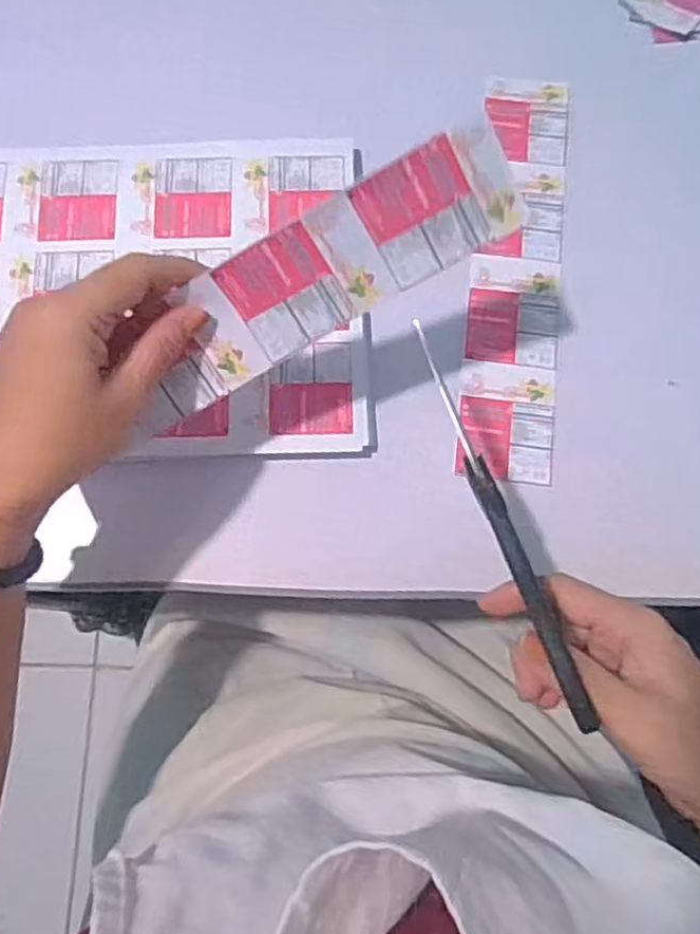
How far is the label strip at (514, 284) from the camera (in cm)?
48.3
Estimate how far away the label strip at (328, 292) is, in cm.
34.7
